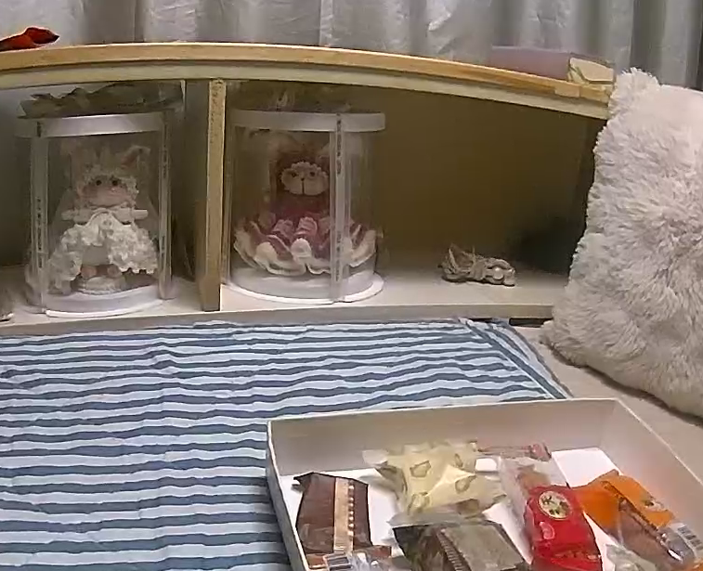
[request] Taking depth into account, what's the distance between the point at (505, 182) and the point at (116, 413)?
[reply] 0.763 metres
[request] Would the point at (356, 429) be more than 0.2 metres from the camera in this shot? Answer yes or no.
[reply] yes
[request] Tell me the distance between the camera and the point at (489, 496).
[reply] 0.480 metres
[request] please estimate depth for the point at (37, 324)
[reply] 0.679 metres
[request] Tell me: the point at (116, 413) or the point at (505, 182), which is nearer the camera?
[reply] the point at (116, 413)
